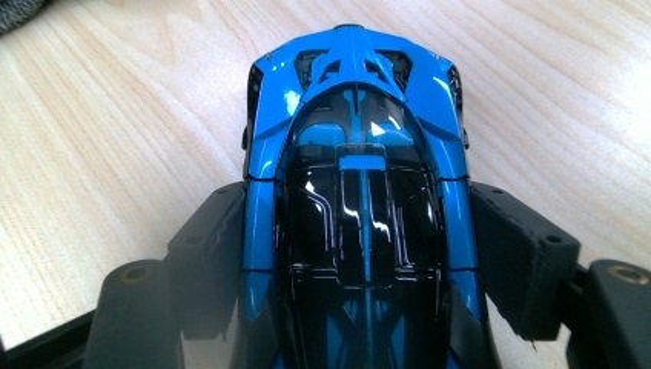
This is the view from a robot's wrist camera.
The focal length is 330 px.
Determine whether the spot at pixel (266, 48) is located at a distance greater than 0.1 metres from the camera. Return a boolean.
true
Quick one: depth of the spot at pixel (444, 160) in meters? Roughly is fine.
0.08 metres
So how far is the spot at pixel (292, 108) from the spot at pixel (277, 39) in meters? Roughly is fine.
0.07 metres
